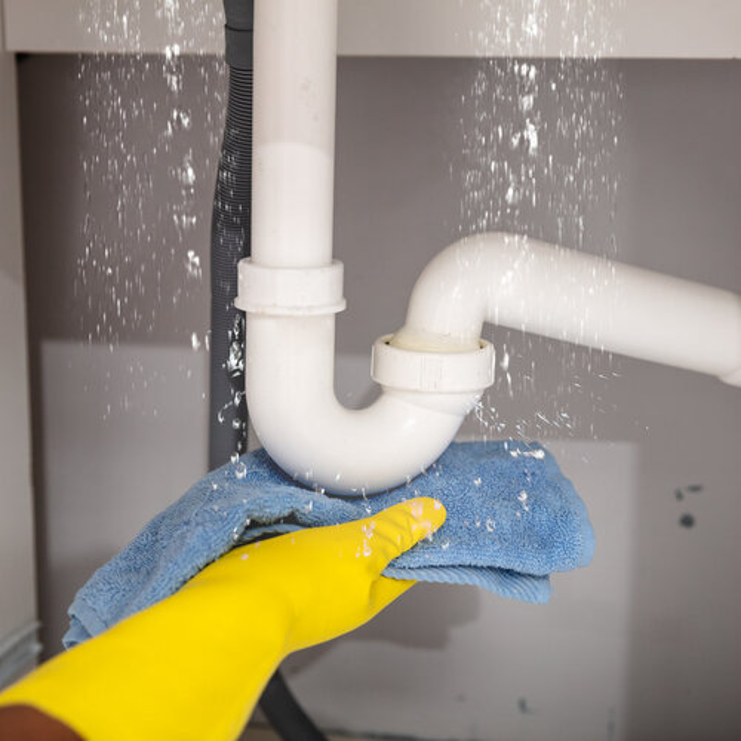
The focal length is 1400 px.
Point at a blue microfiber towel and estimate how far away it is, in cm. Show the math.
Location: (260, 498)
Edges: (91, 578), (584, 507)
Size in the image = sqrt((584 - 91)**2 + (578 - 507)**2) = 498 px
Real size ~ 25.2 cm
Depth = focal length * real size / size in the image = 1400 * 25.2 / 498 = 70.8 cm
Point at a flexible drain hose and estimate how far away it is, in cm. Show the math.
Location: (227, 273)
Edges: (224, 463), (239, 68)
Size in the image = sqrt((239 - 224)**2 + (463 - 68)**2) = 395 px
Real size ~ 22.4 cm
Depth = focal length * real size / size in the image = 1400 * 22.4 / 395 = 79.4 cm
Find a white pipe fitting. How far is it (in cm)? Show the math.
Location: (334, 427)
Edges: (245, 371), (437, 457)
Size in the image = sqrt((437 - 245)**2 + (457 - 371)**2) = 210 px
Real size ~ 10.9 cm
Depth = focal length * real size / size in the image = 1400 * 10.9 / 210 = 72.7 cm
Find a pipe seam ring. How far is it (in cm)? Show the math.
Location: (432, 368)
Edges: (371, 365), (492, 371)
Size in the image = sqrt((492 - 371)**2 + (371 - 365)**2) = 121 px
Real size ~ 6.2 cm
Depth = focal length * real size / size in the image = 1400 * 6.2 / 121 = 71.7 cm
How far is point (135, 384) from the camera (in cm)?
101.4
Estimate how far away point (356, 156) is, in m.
0.94
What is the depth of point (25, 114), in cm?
96.4
